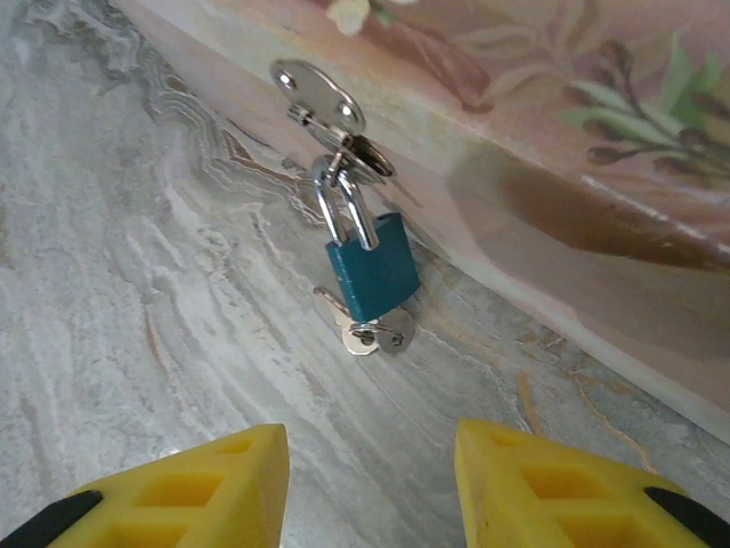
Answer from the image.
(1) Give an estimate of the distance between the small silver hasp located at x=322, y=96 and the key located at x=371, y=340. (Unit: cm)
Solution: 8.1 centimetres.
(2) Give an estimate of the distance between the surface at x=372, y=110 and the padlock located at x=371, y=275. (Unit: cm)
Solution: 5.5 centimetres.
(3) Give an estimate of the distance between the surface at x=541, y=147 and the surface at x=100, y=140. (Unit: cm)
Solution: 20.6 centimetres.
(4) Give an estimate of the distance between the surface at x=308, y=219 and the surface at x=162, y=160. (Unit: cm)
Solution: 7.6 centimetres.
